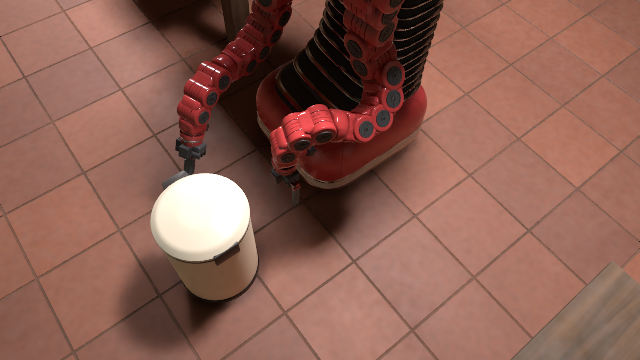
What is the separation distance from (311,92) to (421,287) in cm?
71.7

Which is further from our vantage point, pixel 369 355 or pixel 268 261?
pixel 268 261

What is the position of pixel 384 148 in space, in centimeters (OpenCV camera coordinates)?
(21.9, -10.7, 162.9)

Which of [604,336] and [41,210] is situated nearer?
[604,336]

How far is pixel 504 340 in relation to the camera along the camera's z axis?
4.734ft

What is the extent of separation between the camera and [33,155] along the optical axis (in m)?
1.708

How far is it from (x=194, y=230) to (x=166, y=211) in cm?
9.4

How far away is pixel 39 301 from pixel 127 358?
1.105 feet

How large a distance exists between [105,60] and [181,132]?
0.838 meters

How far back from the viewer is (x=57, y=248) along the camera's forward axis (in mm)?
1535

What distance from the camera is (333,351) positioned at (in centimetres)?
140.7

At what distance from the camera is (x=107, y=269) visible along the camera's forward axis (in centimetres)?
150.6

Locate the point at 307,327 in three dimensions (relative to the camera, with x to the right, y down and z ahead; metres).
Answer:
(-0.038, 0.444, 1.440)

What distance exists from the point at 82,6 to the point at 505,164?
1.900 meters

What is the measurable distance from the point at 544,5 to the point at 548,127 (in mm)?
729

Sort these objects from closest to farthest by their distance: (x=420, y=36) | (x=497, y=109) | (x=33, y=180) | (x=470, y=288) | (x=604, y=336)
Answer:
(x=604, y=336) → (x=420, y=36) → (x=470, y=288) → (x=33, y=180) → (x=497, y=109)

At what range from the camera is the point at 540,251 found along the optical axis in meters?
1.597

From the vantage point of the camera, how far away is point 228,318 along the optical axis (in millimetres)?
1444

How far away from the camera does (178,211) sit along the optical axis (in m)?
1.190

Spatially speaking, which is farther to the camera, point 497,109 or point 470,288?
point 497,109

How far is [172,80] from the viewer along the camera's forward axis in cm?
191.2

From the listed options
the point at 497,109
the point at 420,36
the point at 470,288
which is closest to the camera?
the point at 420,36

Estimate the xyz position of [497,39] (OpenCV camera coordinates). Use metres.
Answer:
(0.781, -0.618, 2.105)
